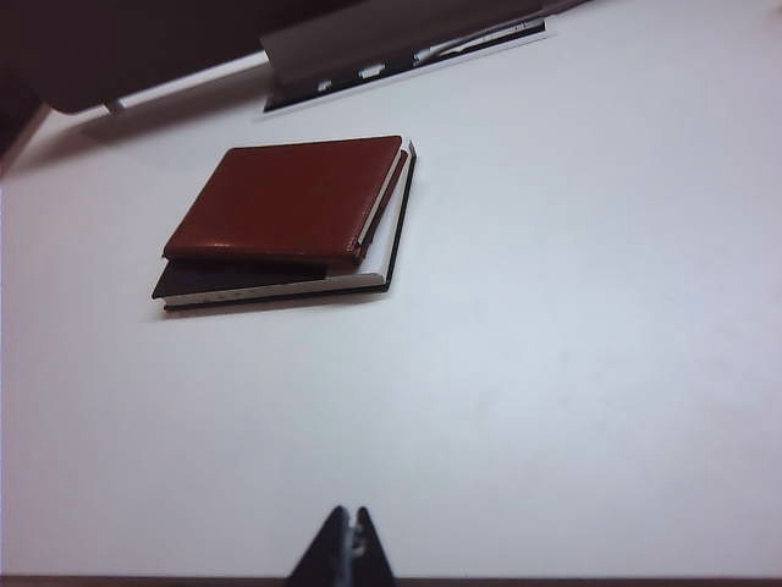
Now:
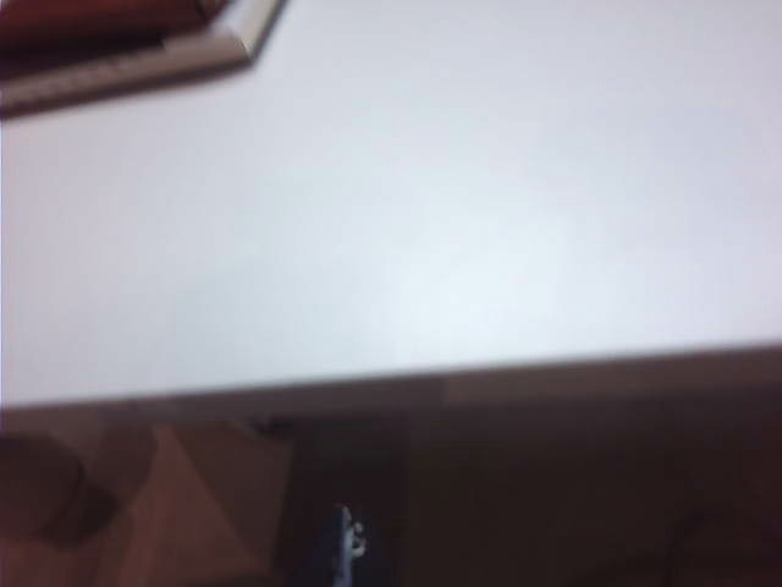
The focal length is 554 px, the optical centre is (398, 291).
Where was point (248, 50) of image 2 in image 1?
[385, 278]
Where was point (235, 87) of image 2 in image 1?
[377, 309]
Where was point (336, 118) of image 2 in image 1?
[461, 353]
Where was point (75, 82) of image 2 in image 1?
[252, 293]
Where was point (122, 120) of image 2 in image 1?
[294, 329]
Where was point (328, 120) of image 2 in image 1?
[455, 354]
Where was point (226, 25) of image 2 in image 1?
[370, 265]
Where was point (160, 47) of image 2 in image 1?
[321, 278]
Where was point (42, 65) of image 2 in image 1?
[226, 279]
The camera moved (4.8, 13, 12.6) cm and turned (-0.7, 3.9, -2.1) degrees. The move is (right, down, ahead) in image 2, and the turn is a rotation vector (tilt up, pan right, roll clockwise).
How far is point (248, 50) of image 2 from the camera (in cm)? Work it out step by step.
In image 1: (385, 278)
Lens distortion: small
With the camera's turn undone = (385, 278) rotated by (0.7, -3.9, 2.1) degrees = (348, 270)
Parallax in y = 270 - 50 = 220 px
Pixels from centre = 270 - 291 = -21 px
Depth = (focal length × move down - pixels from centre × move ahead) / parallax = (554 × 13 - (-21) × 12.6) / 220 = (7202 - (-264.6)) / 220 = 7466.6 / 220 = 33.9 cm
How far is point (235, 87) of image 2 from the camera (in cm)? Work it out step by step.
In image 1: (377, 309)
Lens distortion: small
With the camera's turn undone = (377, 309) rotated by (0.7, -3.9, 2.1) degrees = (339, 301)
Parallax in y = 301 - 87 = 214 px
Pixels from centre = 301 - 291 = 10 px
Depth = (focal length × move down - pixels from centre × move ahead) / parallax = (554 × 13 - 10 × 12.6) / 214 = (7202 - 126) / 214 = 7076 / 214 = 33.1 cm
